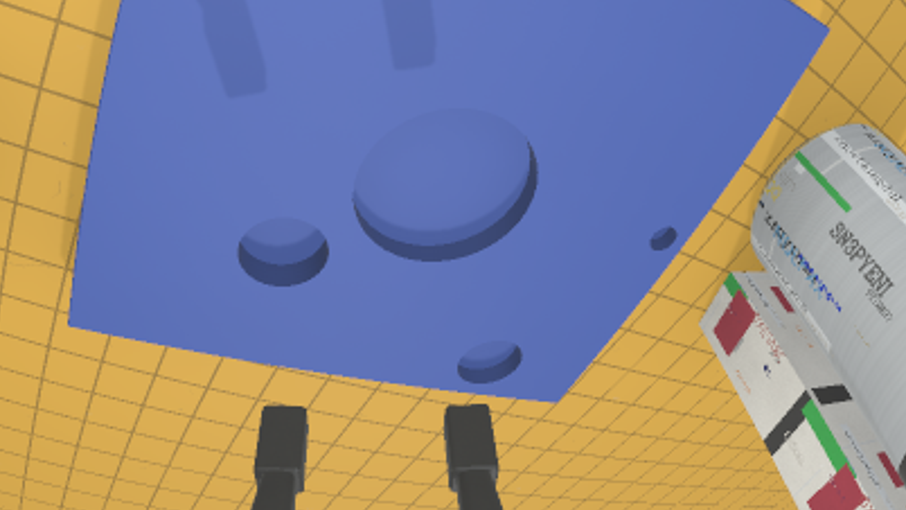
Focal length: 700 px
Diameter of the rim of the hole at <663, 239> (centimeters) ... 0.9
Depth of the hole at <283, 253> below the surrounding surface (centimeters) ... 0.9
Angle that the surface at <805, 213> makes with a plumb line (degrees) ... 0
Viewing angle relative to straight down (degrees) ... 44
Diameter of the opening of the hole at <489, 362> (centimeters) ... 2.2
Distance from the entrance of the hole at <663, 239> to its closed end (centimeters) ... 0.5
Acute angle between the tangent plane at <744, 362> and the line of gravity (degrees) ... 0
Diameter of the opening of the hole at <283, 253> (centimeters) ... 2.4
